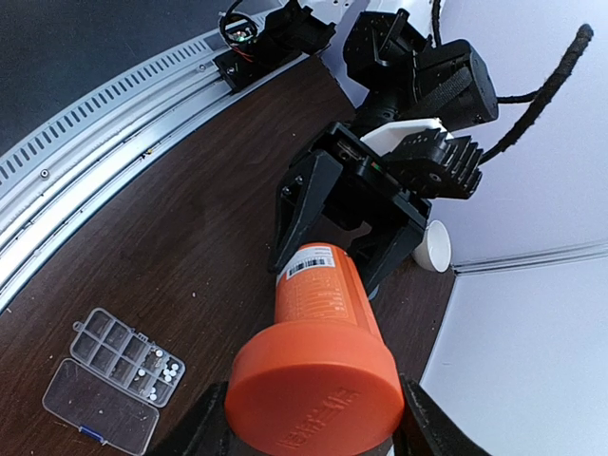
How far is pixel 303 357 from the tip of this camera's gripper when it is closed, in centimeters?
3.3

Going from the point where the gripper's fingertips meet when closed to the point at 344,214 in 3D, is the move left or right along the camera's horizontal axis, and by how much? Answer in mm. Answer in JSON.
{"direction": "right", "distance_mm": 26}

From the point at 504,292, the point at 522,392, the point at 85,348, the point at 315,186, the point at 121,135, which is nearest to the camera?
the point at 315,186

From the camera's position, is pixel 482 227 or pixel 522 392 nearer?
pixel 522 392

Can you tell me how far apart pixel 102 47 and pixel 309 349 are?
46.8 cm

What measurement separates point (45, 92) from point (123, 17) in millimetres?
168

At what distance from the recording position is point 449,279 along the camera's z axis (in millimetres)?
834

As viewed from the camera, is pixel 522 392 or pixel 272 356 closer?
pixel 272 356

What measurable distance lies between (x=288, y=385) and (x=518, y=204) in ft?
2.642

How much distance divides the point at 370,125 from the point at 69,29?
421 mm

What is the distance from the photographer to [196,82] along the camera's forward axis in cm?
42.3

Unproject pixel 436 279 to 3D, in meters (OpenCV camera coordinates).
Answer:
(0.329, 0.140, 0.778)

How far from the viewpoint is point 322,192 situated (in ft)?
0.635

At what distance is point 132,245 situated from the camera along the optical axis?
1.116 feet

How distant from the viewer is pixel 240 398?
0.240ft

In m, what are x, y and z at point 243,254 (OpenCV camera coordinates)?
(-0.089, 0.039, 0.438)

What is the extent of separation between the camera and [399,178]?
7.20 inches

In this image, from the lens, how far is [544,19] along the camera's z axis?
15.19 inches

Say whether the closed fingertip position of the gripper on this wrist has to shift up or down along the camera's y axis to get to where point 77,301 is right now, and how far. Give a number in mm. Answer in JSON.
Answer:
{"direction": "down", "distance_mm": 29}

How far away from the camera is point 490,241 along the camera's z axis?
79.9cm

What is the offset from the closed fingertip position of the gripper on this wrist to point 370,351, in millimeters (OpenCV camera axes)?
(14, -23, -16)

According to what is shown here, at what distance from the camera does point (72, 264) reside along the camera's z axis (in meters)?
0.289

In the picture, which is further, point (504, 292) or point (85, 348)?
point (504, 292)

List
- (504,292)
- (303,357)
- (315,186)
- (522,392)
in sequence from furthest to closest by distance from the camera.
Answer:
(504,292), (522,392), (315,186), (303,357)

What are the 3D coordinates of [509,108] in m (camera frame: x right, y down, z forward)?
(0.409, -0.237, 0.539)

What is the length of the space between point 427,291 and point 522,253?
316 mm

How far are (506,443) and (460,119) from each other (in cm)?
62.4
